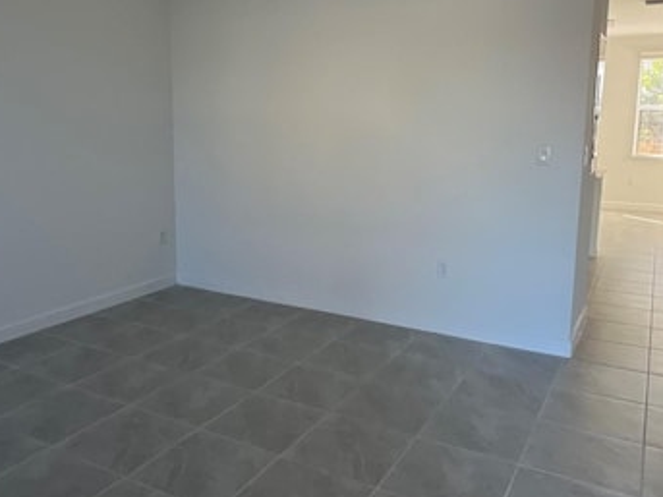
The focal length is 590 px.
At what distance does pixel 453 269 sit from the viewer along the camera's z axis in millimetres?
3859

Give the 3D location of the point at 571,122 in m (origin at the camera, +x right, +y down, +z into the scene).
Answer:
(1.36, -0.72, 3.34)

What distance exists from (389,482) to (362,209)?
6.92ft

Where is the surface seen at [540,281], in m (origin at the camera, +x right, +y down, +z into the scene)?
(1.26, 0.19, 3.60)

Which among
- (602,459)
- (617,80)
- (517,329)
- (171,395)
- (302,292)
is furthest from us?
(617,80)

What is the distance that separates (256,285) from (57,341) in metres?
1.53

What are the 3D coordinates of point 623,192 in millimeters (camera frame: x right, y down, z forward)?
(4580, -900, 9329)

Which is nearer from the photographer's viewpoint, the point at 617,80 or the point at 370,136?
the point at 370,136

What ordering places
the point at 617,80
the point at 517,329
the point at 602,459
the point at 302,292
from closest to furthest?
the point at 602,459, the point at 517,329, the point at 302,292, the point at 617,80

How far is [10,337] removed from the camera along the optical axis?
146 inches

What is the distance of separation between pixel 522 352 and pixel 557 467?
1.23 metres

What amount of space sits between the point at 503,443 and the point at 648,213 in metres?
7.68

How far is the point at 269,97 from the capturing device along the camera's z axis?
4.30m

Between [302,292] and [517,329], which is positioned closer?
[517,329]

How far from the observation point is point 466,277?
3.83 metres

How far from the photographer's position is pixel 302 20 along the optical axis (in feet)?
13.3

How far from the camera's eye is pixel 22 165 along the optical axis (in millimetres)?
3629

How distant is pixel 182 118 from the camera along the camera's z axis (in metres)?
4.70

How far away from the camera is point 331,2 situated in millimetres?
3906

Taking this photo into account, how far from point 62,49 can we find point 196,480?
292 cm

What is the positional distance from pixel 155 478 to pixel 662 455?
2130 mm

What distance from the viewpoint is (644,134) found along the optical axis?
9068 mm

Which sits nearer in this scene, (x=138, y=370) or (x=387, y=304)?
(x=138, y=370)
